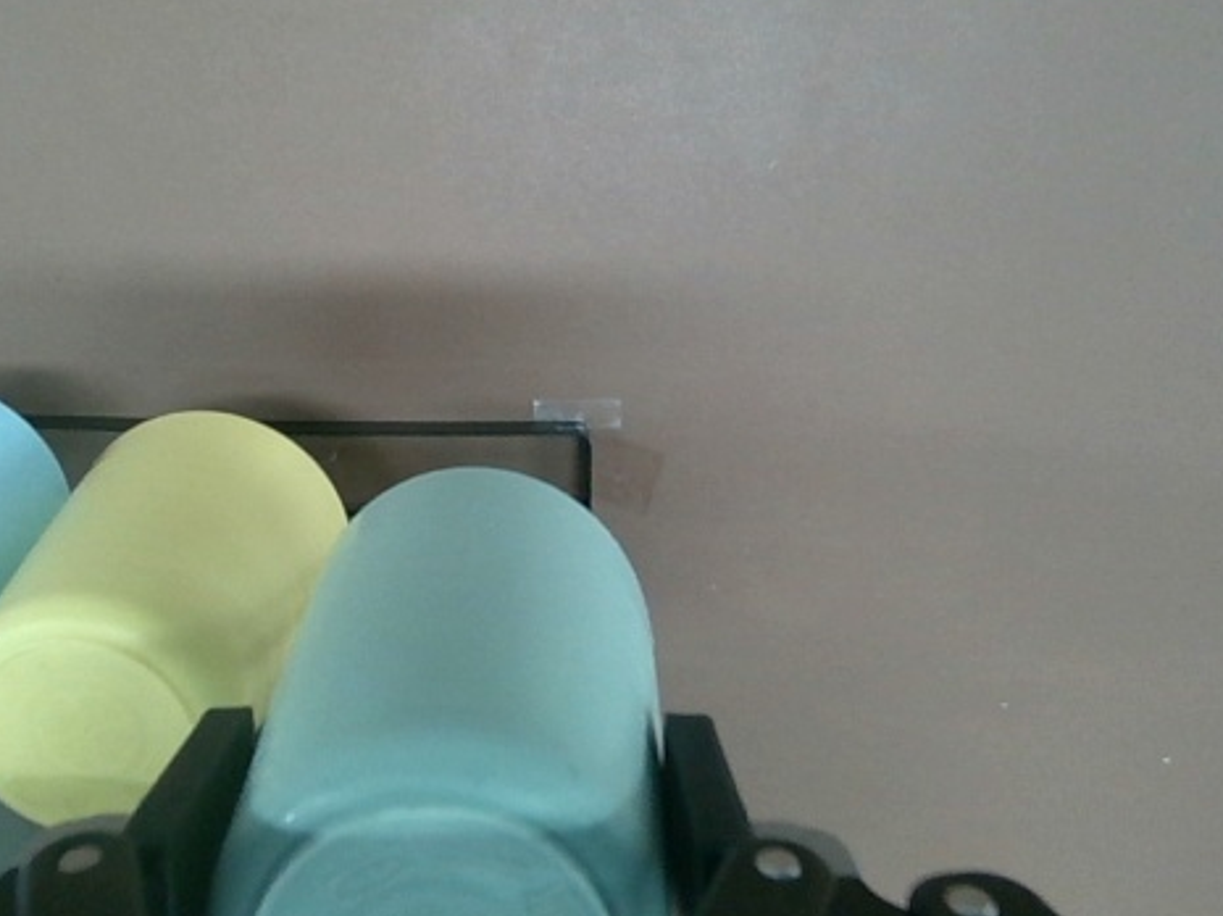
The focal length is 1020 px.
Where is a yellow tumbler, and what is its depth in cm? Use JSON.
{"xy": [153, 609], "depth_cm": 20.0}
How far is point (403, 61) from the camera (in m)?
0.33
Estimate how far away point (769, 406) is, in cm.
35.4
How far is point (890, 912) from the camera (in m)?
0.11
